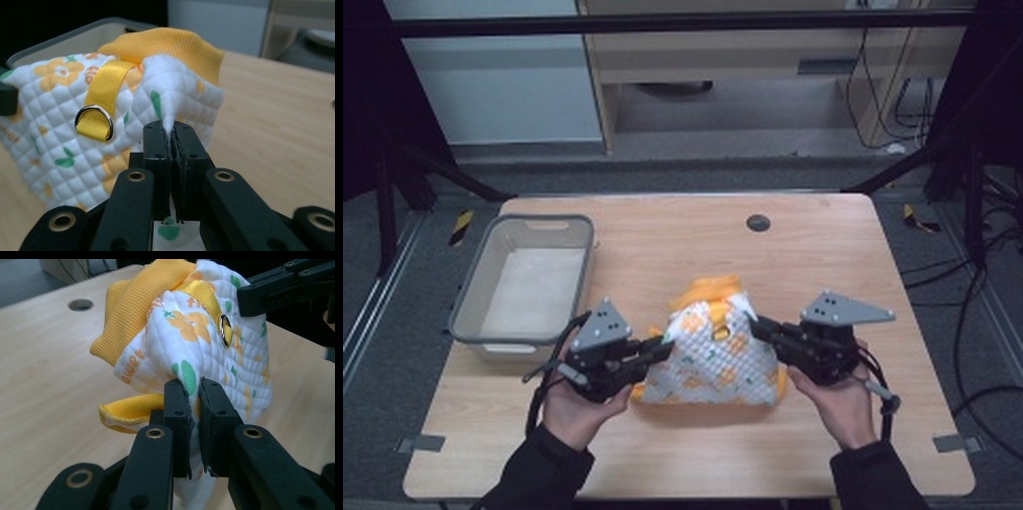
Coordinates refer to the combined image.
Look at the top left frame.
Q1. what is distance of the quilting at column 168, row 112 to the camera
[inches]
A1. Estimated at 4.5 in.

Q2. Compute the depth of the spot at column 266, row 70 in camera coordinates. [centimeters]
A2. Depth: 46.5 cm.

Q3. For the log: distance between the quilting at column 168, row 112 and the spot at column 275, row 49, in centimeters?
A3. Approximately 162.8 cm.

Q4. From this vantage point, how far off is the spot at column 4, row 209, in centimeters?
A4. Estimated at 26.7 cm.

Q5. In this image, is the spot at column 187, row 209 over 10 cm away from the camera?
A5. nope

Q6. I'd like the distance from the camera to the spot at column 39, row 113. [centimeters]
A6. About 15.9 cm from the camera.

